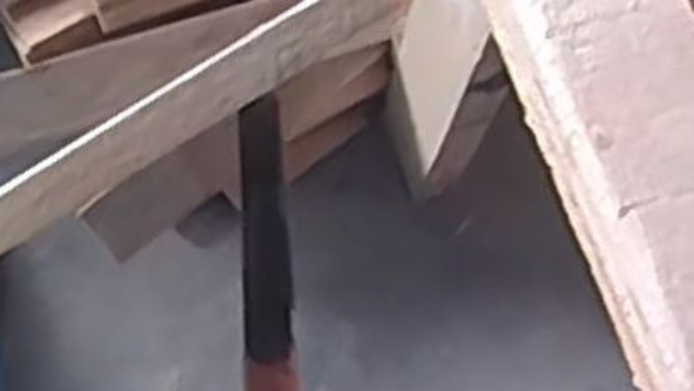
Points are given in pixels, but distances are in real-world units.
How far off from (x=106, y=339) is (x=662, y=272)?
2.286 feet

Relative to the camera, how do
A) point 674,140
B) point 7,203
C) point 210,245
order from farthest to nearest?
1. point 210,245
2. point 674,140
3. point 7,203

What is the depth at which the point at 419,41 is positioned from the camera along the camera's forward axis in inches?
37.40

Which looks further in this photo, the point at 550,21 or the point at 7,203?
the point at 550,21

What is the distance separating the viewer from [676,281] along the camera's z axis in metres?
0.407

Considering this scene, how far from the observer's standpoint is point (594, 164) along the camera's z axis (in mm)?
426

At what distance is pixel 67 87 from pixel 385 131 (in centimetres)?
30.1

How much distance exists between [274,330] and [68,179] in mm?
76

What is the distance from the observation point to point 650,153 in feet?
1.394

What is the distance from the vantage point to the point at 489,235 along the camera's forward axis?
1089 millimetres

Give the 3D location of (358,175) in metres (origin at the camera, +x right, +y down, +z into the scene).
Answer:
(0.010, -0.018, 1.085)

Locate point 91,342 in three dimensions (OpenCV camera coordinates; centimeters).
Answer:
(-22.3, 12.8, 101.9)

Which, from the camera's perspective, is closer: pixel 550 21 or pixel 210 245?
pixel 550 21

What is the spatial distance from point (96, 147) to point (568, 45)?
0.203 meters

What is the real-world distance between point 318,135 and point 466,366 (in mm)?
244

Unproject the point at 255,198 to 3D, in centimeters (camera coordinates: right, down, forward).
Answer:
(-2.6, 0.1, 33.3)

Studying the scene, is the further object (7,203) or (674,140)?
(674,140)

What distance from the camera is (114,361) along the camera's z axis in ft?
3.337

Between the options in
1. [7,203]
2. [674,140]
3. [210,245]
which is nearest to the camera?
[7,203]

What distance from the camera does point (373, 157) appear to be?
1.090 m

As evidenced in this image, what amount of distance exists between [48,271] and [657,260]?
72.8 cm

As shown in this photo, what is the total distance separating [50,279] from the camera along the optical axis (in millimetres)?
1033

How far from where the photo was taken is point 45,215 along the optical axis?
303mm
